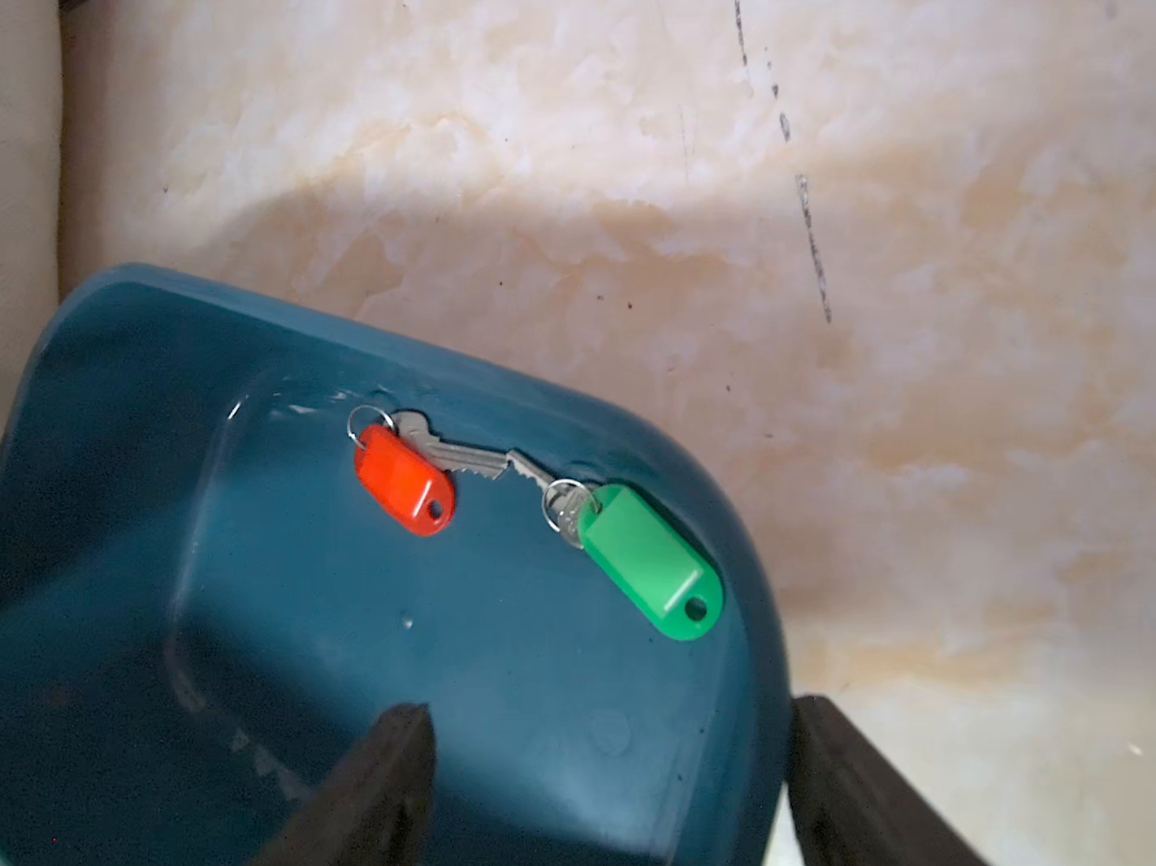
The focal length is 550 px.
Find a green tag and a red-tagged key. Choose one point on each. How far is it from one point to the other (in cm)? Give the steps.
Green tag: at (637, 549), depth ≈ 15.6 cm
Red-tagged key: at (410, 488), depth ≈ 18.6 cm
Offset across the image ≈ 7.7 cm
Depth offset = 18.6 − 15.6 = 3.0 cm
Total distance = √(offset across the image² + depth offset²) = √(7.7² + 3.0²) = 8.3 cm
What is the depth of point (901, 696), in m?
0.138
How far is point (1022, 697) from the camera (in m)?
0.129
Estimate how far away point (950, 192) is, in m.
0.146
